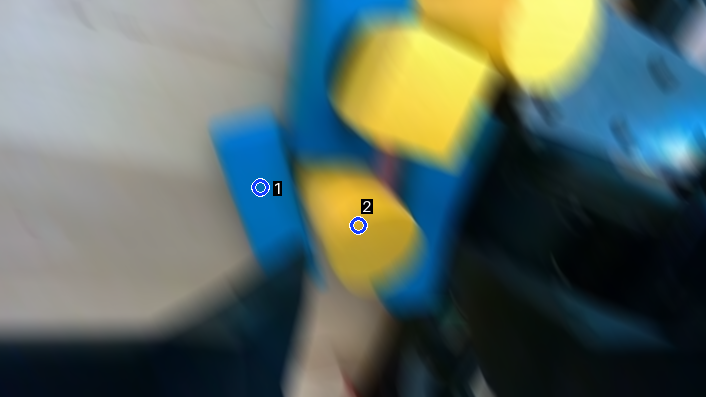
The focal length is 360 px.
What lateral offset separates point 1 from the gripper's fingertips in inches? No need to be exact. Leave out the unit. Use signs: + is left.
2
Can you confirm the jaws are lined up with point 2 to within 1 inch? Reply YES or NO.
YES
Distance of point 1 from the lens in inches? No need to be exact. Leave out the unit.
6
